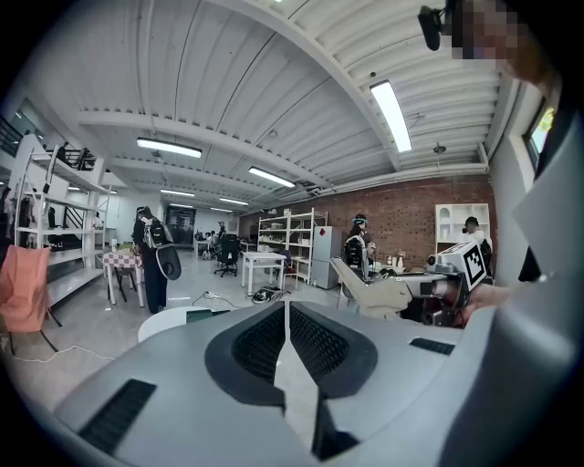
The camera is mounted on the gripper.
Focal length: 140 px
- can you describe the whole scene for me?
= it's a big open workspace with a white ridged ceiling, strip lights and a brick wall on the right. a few people are standing around among shelves, tables and chairs, some of them wearing gear on their heads or backs. a grey gripper fills the bottom of the view.
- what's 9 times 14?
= 9 times 14 is 126.
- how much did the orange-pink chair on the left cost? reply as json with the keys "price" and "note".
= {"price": null, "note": "can't tell the price from the photo"}
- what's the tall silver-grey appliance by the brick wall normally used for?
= keeping food and drinks cold
- Tell me how far into the scene the point seen at <198, 316> sits, measured from the camera. [m] Digits only.
= 0.59
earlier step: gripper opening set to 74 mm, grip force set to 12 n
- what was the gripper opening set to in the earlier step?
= 74 mm
- What is the depth value of the point at <330, 175>? [m] Digits only.
= 3.40
- What's the straight distance from the point at <320, 208> over to the point seen at <198, 316>? [m] Digits only.
= 4.01
- What's the range from the camera to the point at <200, 175>? [m] Digits only.
= 3.37
